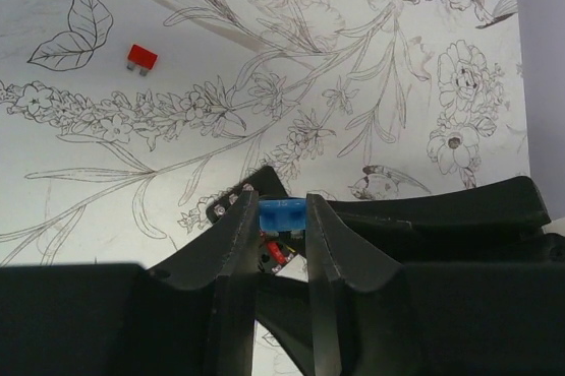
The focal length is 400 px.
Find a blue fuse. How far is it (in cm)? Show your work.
Location: (283, 214)
Opposite edges: (281, 199), (283, 229)
Apparent size = √((283 − 281)² + (229 − 199)²) = 30 px
Physical size ≈ 1.2 cm
Depth = focal length × physical size / apparent size = 400 × 1.2 / 30 = 16.0 cm
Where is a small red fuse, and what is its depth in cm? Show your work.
Location: (140, 59)
Opposite edges: (129, 55), (152, 66)
Apparent size = √((152 − 129)² + (66 − 55)²) = 25 px
Physical size ≈ 1.8 cm
Depth = focal length × physical size / apparent size = 400 × 1.8 / 25 = 28.8 cm
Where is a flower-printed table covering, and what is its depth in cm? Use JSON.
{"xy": [351, 64], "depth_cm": 40.6}
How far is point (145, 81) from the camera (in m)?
0.30
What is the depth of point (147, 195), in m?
0.30
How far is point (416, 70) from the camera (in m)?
0.46
